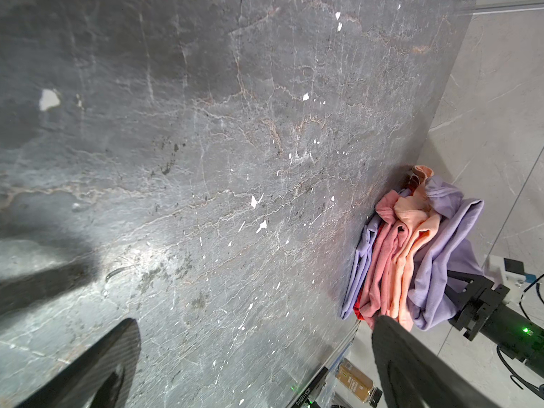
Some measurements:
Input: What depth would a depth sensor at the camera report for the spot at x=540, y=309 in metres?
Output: 0.506 m.
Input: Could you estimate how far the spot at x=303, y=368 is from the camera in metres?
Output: 0.400 m.
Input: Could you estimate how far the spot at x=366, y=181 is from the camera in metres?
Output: 0.325 m.
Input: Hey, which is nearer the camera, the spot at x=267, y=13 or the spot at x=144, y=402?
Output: The spot at x=267, y=13.
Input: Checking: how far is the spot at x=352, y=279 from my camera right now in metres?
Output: 0.431 m.
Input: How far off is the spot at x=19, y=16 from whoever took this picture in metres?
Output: 0.059 m.
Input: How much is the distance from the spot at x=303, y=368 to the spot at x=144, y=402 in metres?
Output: 0.318 m.
